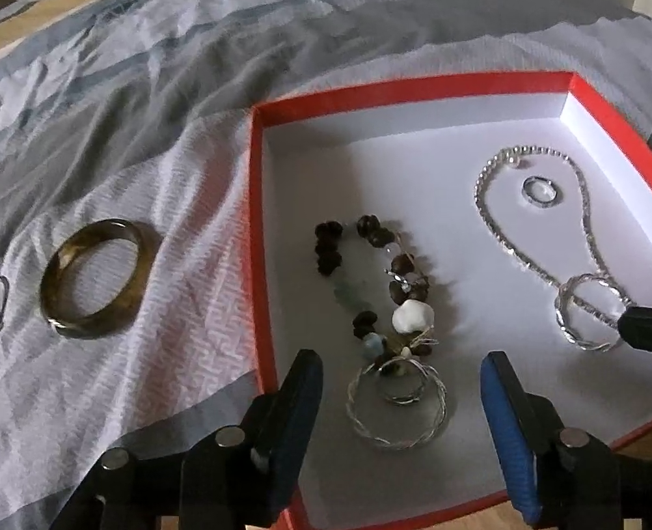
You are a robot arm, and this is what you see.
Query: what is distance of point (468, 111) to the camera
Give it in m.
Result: 0.223 m
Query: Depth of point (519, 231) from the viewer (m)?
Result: 0.184 m
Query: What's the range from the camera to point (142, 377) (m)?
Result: 0.150 m
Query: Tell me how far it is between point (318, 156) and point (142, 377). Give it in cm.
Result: 15.2 cm
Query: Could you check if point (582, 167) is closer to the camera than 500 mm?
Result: Yes
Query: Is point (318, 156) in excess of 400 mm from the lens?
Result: No
